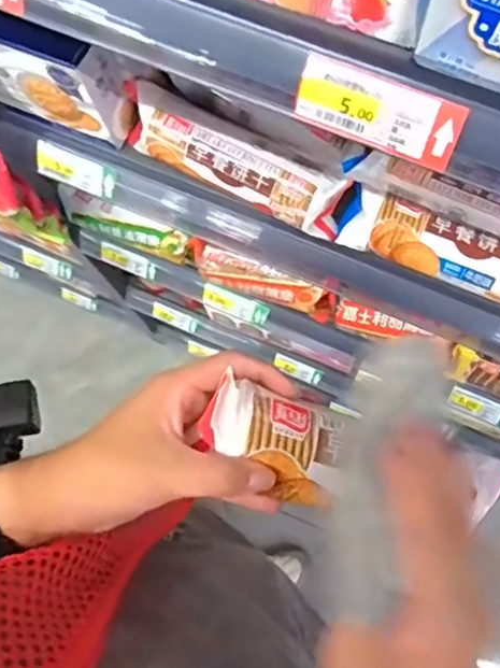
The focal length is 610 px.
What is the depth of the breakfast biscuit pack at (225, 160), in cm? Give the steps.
Endpoints: (126, 89), (341, 198)
True size ≈ 22.7 cm
Size in pixels = √((341 - 126)² + (198 - 89)²) = 241 px
Depth = focal length × true size / size in pixels = 610 × 22.7 / 241 = 57.5 cm
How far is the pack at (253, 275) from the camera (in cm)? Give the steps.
Endpoints: (192, 255), (335, 311)
True size ≈ 19.7 cm
Size in pixels = √((335 - 192)² + (311 - 255)²) = 154 px
Depth = focal length × true size / size in pixels = 610 × 19.7 / 154 = 78.0 cm
